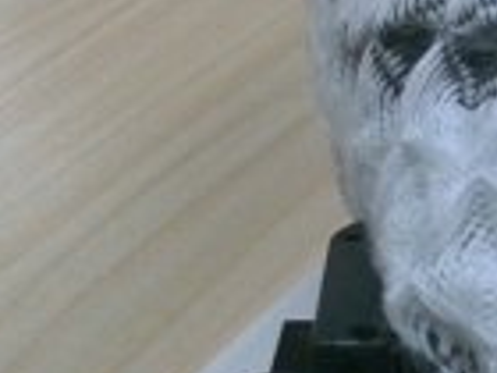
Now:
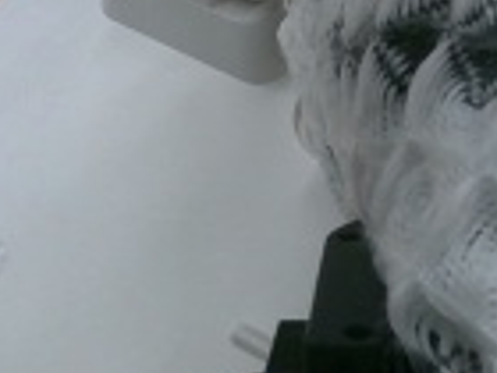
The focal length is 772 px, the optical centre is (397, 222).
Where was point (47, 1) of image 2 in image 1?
hidden
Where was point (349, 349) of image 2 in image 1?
on the gripper
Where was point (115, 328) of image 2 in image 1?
out of view
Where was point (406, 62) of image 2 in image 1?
moved
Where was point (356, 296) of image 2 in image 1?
on the gripper
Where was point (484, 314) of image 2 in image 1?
moved
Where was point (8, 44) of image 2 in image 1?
hidden
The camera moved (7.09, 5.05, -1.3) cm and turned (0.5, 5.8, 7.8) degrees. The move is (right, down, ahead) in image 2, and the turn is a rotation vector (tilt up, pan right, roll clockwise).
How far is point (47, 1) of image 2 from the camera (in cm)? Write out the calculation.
Same point in image 1: hidden, so can't triangulate
Estimated depth ≈ 16.8 cm
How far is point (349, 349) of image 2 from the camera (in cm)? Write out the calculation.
Same point in image 1: it moves with the camera, so can't triangulate
Estimated depth ≈ 7.4 cm
